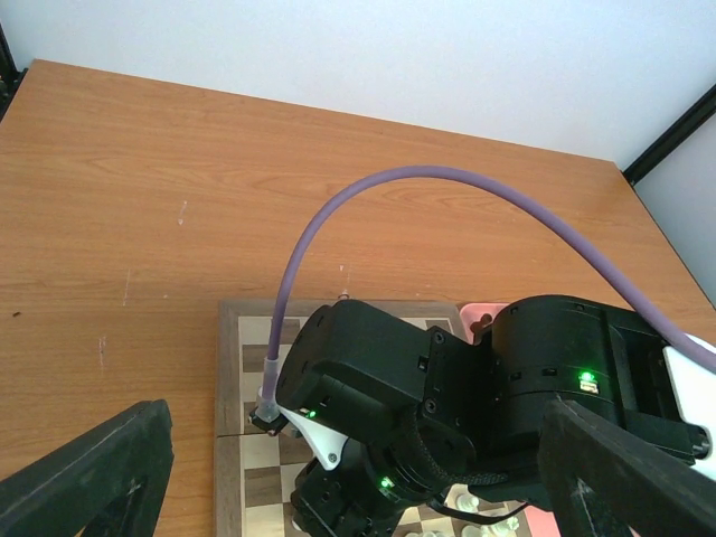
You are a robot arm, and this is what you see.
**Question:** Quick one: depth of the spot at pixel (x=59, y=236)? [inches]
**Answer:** 18.6 inches

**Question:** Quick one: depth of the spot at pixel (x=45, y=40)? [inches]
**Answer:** 23.9 inches

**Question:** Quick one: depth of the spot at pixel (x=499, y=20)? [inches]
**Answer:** 26.3 inches

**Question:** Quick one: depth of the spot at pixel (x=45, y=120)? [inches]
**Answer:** 22.2 inches

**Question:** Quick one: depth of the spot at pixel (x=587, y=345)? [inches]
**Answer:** 7.1 inches

